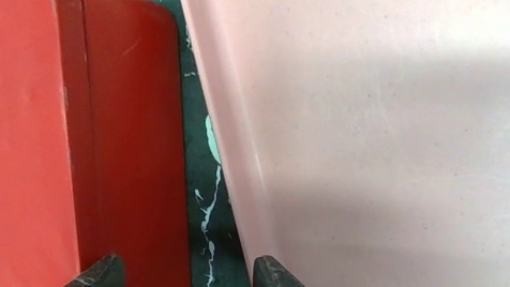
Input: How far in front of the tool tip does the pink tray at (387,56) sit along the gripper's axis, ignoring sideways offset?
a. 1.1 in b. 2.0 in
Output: b
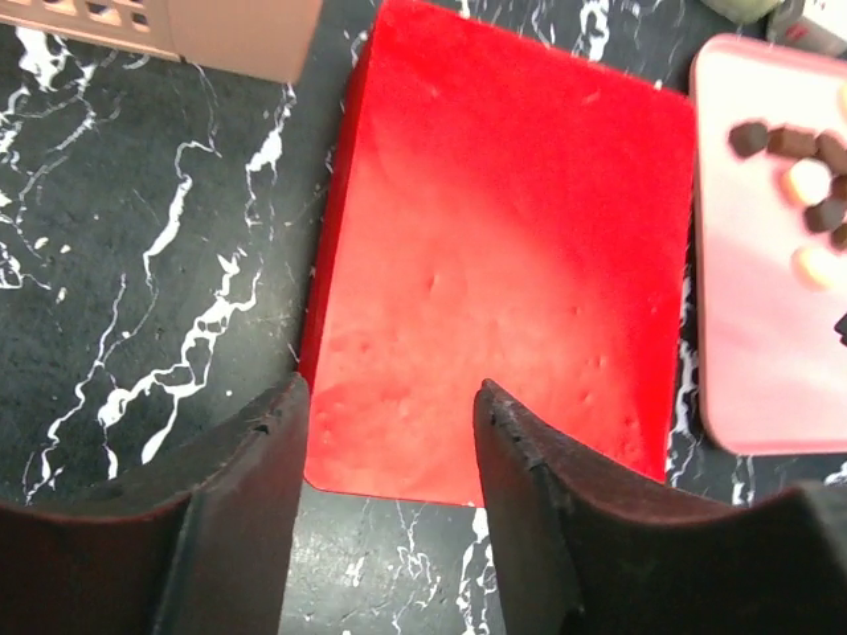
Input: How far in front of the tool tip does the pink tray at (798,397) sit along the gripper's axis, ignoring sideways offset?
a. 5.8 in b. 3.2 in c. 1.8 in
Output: a
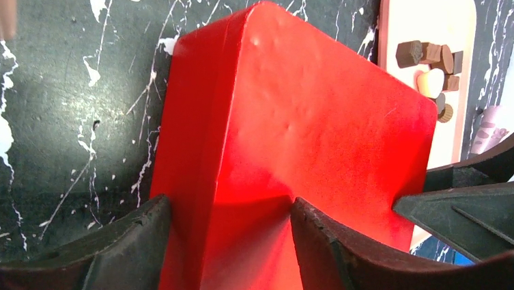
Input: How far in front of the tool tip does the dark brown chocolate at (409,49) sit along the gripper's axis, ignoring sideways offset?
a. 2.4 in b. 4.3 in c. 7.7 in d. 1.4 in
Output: c
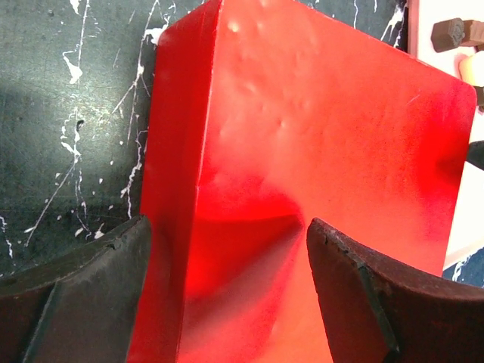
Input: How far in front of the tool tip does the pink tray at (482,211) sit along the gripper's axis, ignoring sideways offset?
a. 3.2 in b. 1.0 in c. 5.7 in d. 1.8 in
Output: c
